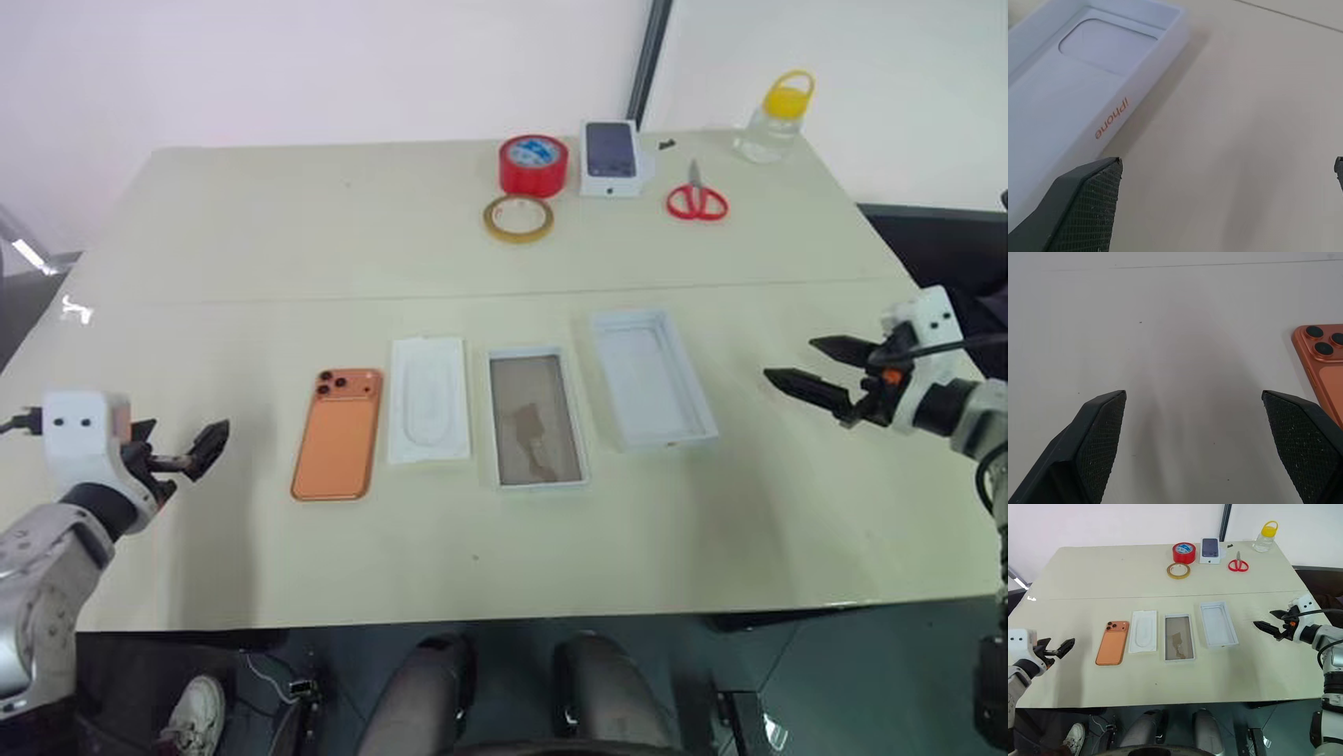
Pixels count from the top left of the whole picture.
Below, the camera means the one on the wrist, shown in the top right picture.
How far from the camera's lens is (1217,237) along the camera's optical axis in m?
0.158

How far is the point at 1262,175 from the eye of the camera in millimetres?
174

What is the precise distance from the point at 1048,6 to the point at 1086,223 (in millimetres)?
240

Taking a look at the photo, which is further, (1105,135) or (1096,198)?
(1105,135)

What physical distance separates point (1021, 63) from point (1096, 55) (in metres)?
0.060

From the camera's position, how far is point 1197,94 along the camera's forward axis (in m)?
0.219

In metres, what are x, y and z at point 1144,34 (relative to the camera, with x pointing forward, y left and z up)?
(0.264, 0.025, 0.074)

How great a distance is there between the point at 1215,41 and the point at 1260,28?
0.038m

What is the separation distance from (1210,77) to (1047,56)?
135 mm

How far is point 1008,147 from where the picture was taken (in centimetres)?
21.1

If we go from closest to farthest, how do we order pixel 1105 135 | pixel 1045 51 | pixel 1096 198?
pixel 1096 198 < pixel 1105 135 < pixel 1045 51

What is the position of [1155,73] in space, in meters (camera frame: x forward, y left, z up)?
(0.221, 0.013, 0.035)

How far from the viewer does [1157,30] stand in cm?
26.0

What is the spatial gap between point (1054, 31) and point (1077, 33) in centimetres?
1.8

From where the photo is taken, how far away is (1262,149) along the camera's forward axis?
18.4 centimetres

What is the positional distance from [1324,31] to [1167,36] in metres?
0.124

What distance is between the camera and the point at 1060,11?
277 mm

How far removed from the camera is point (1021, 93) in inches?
9.56

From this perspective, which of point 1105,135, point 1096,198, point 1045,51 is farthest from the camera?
point 1045,51

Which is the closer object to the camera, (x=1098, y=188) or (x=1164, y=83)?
(x=1098, y=188)

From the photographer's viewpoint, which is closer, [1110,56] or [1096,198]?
[1096,198]

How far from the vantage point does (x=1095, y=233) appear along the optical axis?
0.077 m

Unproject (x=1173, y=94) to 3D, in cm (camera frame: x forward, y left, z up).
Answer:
(22.1, 0.1, 2.2)
